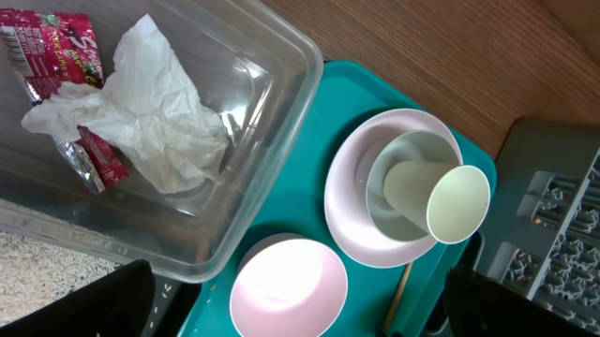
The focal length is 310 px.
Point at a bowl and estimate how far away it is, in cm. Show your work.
Location: (291, 285)
Edges: (233, 285), (347, 285)
Apparent size = 347 - 233 = 114 px
True size ~ 11.6 cm
Distance = focal length * true size / apparent size = 310 * 11.6 / 114 = 31.5 cm
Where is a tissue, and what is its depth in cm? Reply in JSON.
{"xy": [144, 112], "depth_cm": 24.0}
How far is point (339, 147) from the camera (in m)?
0.34
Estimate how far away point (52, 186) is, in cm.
25.0
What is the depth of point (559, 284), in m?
0.34
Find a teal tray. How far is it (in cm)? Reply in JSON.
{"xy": [354, 95], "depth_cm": 33.3}
